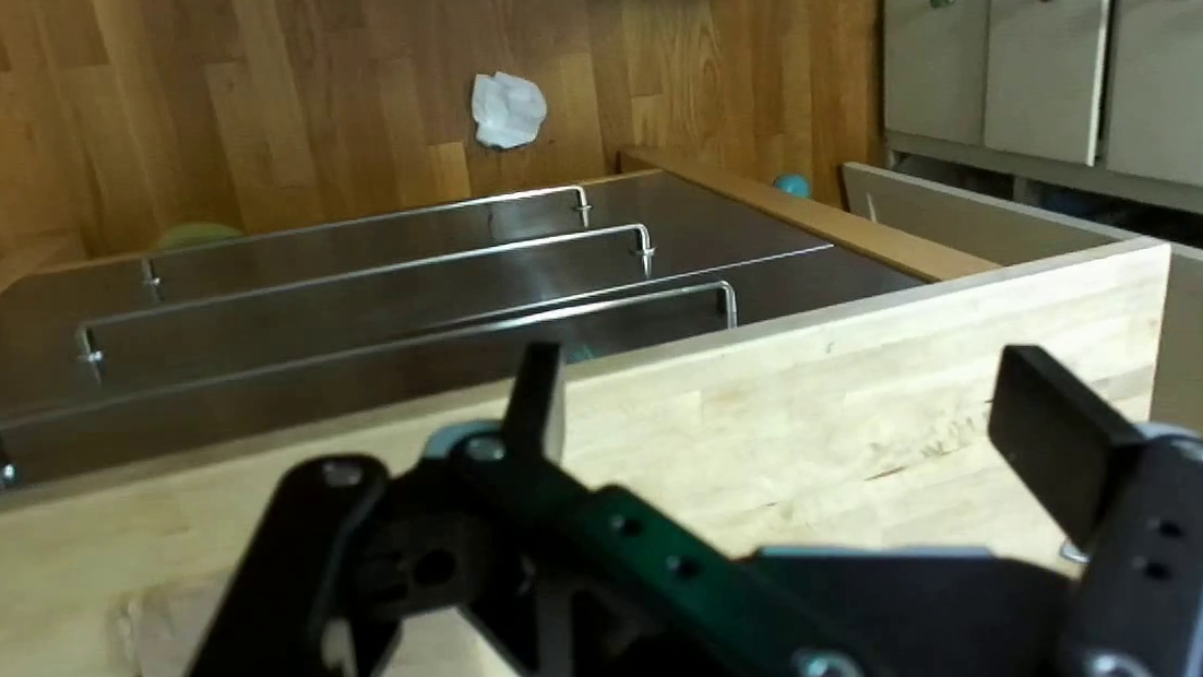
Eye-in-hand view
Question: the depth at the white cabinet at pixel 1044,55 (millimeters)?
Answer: ~1062 millimeters

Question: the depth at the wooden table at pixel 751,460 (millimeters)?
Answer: ~500 millimeters

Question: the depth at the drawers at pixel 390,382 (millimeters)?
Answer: ~503 millimeters

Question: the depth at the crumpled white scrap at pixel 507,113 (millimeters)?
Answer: ~1237 millimeters

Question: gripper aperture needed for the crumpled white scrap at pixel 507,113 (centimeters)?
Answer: ~11.7 centimeters

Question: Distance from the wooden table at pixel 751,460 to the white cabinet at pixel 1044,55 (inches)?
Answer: ~33.3 inches

